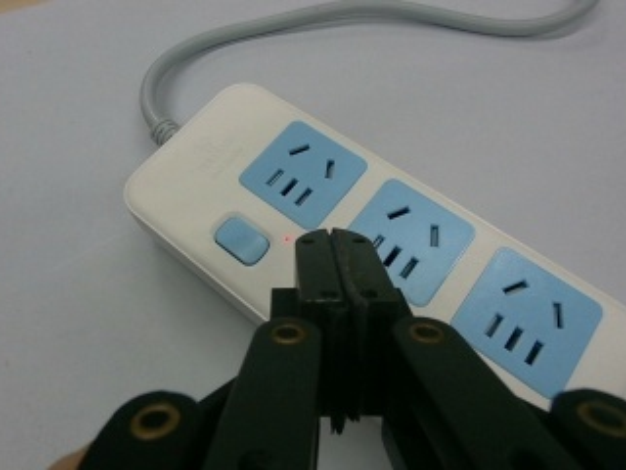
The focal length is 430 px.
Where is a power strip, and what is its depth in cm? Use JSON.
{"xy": [257, 179], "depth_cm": 14.9}
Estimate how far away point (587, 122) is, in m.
0.188
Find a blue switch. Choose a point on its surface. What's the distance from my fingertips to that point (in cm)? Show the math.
Where the fingertips would meet: at (331, 263), depth ≈ 11.4 cm
Blue switch: at (239, 237), depth ≈ 14.0 cm
Forward = object depth − fingertip depth = 14.0 − 11.4 = 2.6 cm
Right of the fingertips ≈ -2.8 cm
Down from the fingertips ≈ -0.7 cm
Distance = √(forward² + right² + down²) = √(2.6² + (-2.8)² + (-0.7)²) = 3.9 cm
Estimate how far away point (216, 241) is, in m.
0.141
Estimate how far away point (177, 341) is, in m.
0.156
